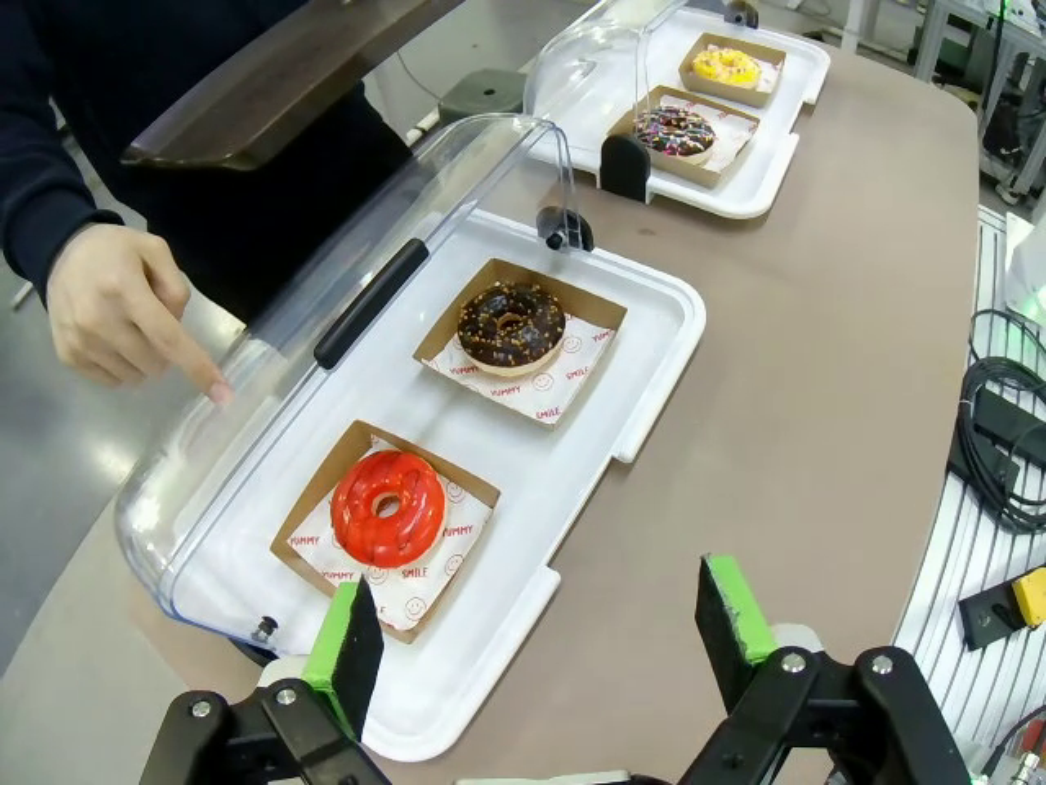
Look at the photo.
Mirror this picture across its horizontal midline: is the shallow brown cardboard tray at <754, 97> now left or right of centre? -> right
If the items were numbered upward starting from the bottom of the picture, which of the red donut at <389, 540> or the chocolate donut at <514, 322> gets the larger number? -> the chocolate donut
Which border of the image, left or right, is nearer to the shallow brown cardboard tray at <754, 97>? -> right
